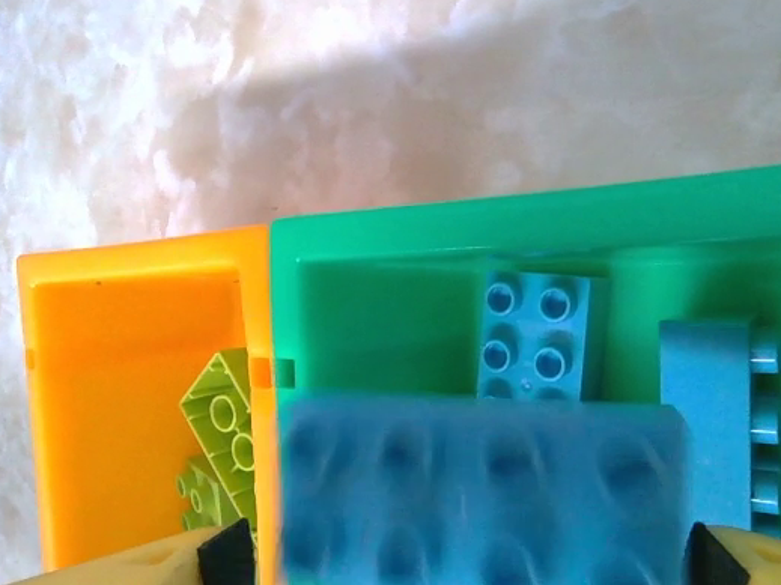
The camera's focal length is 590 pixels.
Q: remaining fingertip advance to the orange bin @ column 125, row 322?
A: 12.4 cm
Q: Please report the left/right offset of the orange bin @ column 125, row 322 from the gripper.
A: left: 12.1 cm
